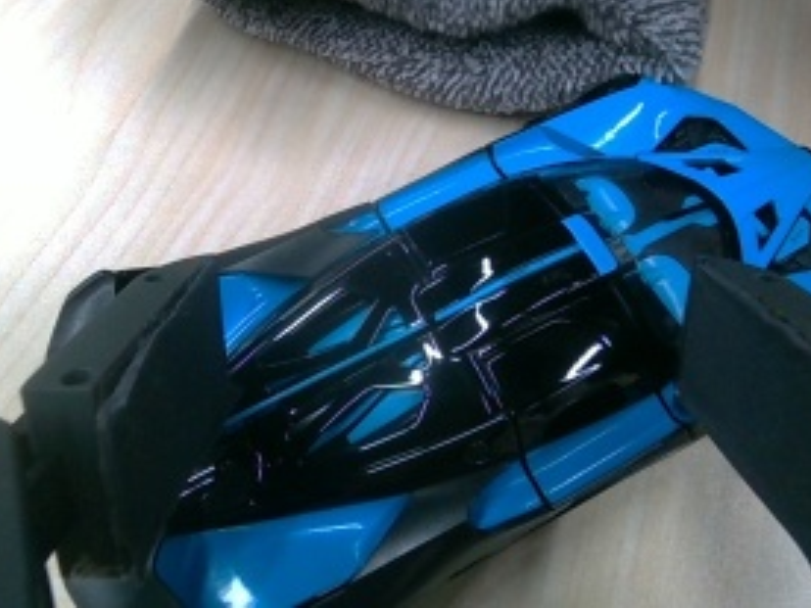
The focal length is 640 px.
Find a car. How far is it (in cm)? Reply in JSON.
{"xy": [448, 327], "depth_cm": 9.3}
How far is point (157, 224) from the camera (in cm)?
15.1
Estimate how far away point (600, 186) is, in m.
0.108
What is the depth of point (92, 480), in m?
0.061
